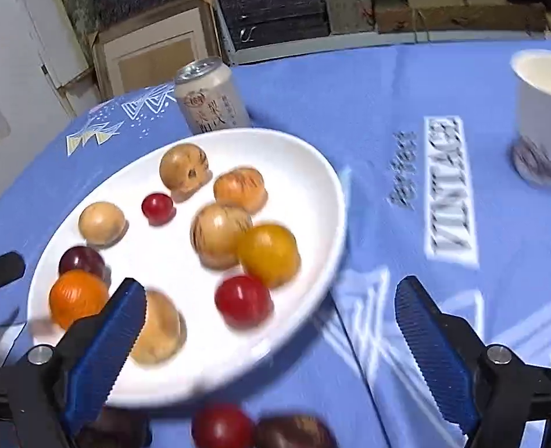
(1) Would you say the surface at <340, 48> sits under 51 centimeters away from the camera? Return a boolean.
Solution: False
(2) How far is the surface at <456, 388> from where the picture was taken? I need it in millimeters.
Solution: I'd say 70 millimeters.
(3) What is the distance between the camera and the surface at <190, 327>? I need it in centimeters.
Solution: Its depth is about 21.8 centimeters.
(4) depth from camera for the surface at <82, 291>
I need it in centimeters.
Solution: 20.5 centimeters or so.
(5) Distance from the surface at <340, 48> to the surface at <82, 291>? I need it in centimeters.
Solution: About 122.6 centimeters, straight-line.
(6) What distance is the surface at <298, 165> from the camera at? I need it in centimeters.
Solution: Roughly 27.3 centimeters.
